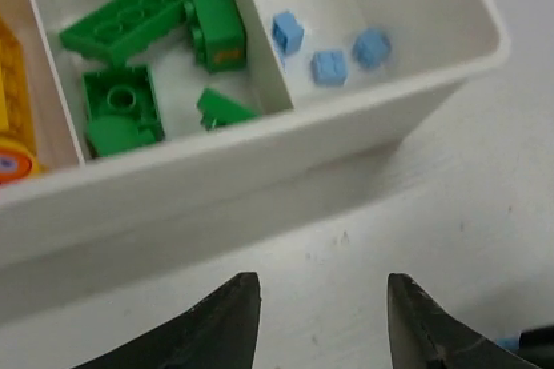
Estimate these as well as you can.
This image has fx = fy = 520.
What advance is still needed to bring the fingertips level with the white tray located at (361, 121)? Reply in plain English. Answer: Approx. 9.2 centimeters.
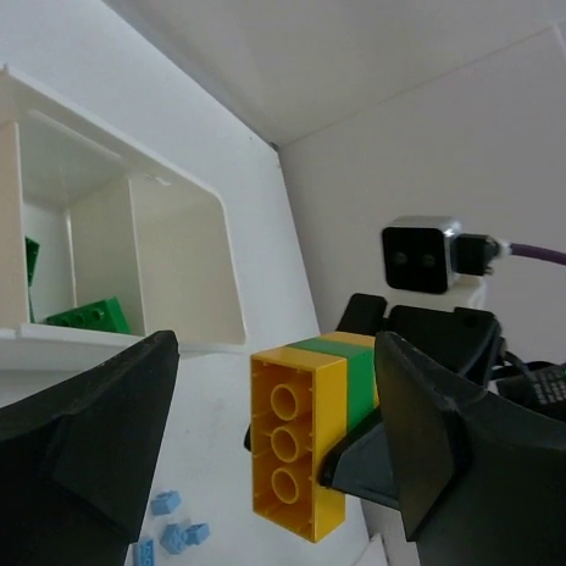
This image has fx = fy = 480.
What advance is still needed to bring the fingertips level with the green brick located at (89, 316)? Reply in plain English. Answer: Approx. 9.0 centimeters.
